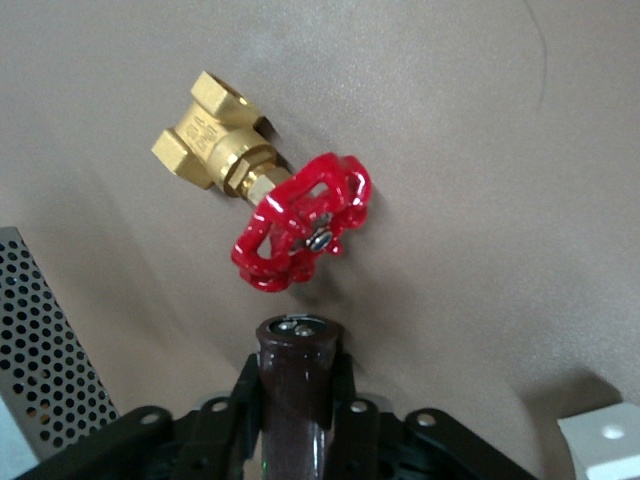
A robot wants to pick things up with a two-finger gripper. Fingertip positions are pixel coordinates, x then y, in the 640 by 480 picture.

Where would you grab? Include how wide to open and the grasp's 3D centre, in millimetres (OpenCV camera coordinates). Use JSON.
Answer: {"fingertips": [[260, 180], [367, 263]], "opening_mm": 46, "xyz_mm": [-3, -8, 131]}

